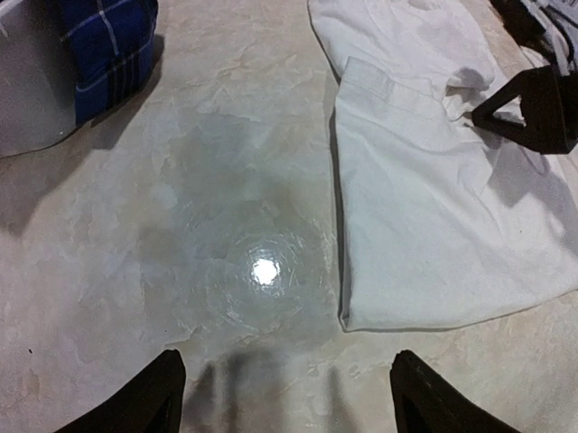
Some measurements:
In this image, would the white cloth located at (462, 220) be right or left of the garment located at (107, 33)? Right
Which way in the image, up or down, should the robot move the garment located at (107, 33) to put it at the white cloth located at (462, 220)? Down
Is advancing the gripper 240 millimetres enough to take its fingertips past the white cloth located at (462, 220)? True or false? True
